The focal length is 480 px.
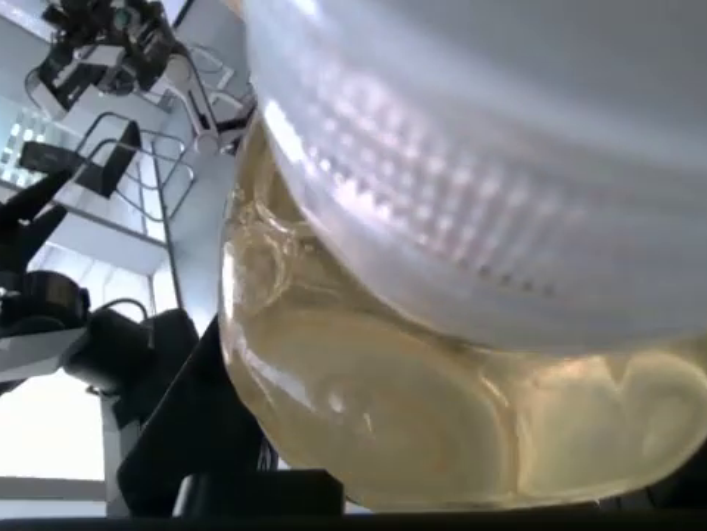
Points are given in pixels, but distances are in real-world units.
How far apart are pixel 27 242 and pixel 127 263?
8.804ft

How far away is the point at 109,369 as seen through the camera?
1.831ft

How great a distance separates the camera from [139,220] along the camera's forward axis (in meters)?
3.234

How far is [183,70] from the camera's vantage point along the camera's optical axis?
1.823 m

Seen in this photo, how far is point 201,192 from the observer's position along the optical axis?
296.2 centimetres

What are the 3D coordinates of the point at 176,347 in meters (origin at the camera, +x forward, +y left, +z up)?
(0.597, 0.217, -0.100)

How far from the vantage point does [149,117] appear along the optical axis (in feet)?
11.130

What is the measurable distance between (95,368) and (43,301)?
9.2cm

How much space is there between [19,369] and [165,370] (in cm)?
14.4

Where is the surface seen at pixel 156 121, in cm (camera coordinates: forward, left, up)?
(344.5, 138.9, 101.9)

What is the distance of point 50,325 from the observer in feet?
1.709

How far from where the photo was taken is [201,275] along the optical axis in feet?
8.462

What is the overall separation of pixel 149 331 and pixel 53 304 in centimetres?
11.0

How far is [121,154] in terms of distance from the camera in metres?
3.124

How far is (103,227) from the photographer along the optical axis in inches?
112.30

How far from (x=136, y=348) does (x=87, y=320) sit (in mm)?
61

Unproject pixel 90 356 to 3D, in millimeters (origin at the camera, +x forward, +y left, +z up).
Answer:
(548, 294, -101)
